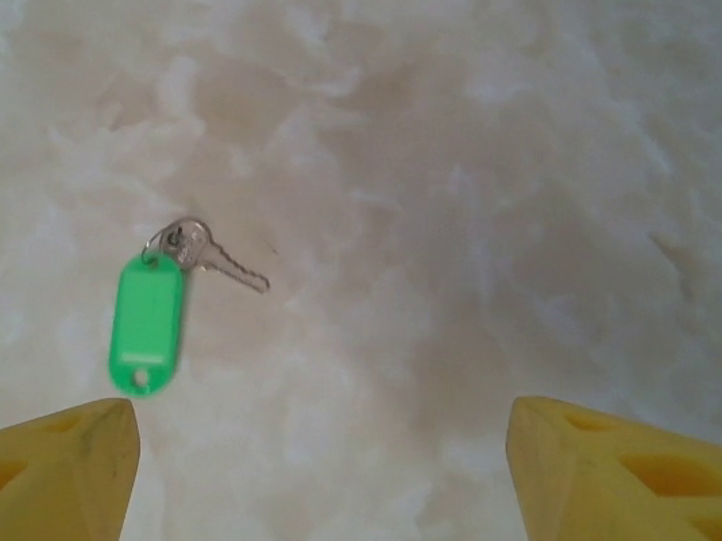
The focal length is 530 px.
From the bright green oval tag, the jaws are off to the right as seen in the photo.
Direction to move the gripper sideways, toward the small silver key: left.
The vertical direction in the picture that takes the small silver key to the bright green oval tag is down.
